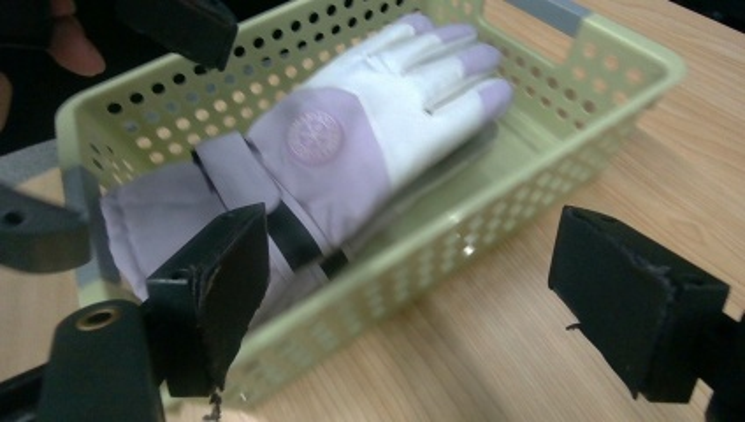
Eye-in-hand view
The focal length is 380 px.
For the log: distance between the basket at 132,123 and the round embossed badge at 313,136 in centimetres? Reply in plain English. roughly 14.4 centimetres
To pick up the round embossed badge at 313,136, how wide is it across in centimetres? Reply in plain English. I'd say 2.9 centimetres.
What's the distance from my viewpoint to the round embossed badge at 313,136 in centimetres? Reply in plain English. 20.3 centimetres.
